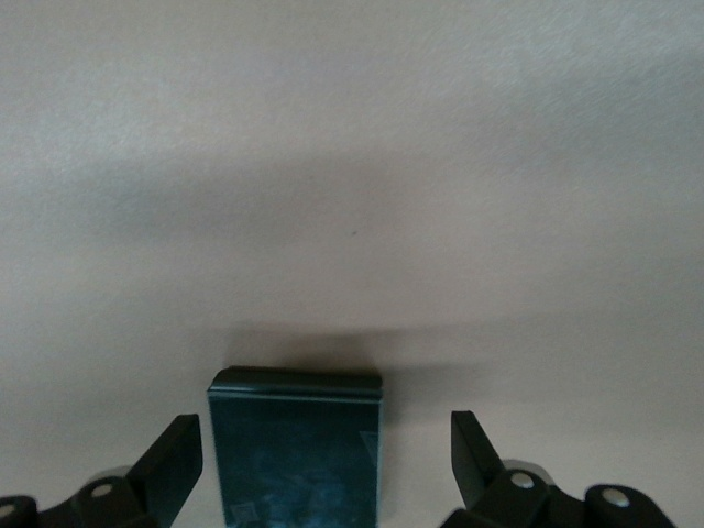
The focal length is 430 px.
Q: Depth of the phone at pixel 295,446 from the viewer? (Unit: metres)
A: That's 0.173 metres.
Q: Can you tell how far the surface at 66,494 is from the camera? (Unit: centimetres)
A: The surface at 66,494 sits about 21.3 centimetres away.
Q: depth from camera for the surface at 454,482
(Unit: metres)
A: About 0.192 metres from the camera.
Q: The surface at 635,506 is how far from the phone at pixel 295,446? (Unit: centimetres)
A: About 11.9 centimetres.
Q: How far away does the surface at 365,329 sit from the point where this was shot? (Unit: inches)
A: It's 6.8 inches away.
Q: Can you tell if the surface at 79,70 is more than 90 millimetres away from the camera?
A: yes
